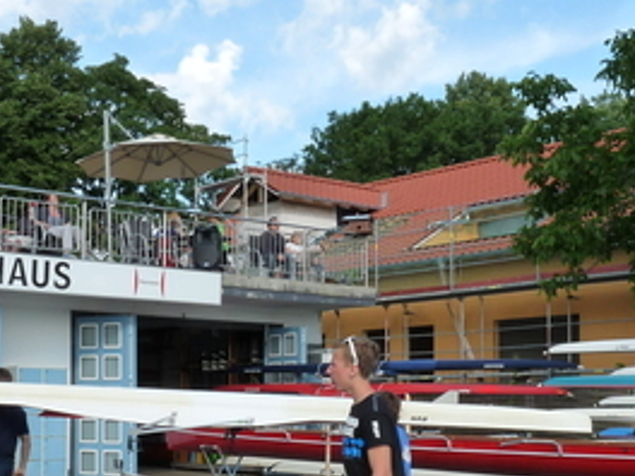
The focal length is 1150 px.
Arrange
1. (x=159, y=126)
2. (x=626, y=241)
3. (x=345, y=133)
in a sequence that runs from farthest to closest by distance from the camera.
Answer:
(x=345, y=133), (x=159, y=126), (x=626, y=241)

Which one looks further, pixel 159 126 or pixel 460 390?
pixel 159 126

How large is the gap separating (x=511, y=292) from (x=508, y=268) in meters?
1.33

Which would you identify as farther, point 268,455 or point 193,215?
point 193,215

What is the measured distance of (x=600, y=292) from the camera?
2295 cm

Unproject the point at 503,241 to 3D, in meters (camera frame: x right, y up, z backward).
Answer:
(4.02, -0.10, -25.11)

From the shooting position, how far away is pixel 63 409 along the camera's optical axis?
9531mm

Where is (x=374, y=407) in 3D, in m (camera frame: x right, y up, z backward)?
(0.26, -0.78, -5.28)

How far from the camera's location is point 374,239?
28.5 metres

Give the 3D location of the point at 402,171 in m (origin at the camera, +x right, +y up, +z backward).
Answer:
(3.40, 2.60, -46.64)

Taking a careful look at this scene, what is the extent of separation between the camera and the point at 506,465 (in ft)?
41.6

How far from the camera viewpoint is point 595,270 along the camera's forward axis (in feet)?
74.4

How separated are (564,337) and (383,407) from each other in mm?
18776

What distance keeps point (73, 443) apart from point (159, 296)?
2623 millimetres

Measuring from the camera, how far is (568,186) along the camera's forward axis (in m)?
18.2

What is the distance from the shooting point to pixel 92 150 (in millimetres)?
36951

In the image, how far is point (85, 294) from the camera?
17087 mm

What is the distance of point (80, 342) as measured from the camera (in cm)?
1801

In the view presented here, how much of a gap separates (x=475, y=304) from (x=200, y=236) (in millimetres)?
8404

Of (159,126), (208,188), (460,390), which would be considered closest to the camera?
(460,390)

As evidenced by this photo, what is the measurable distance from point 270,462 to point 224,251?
521cm

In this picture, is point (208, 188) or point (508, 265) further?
point (208, 188)

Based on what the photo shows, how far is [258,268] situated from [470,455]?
8142 mm
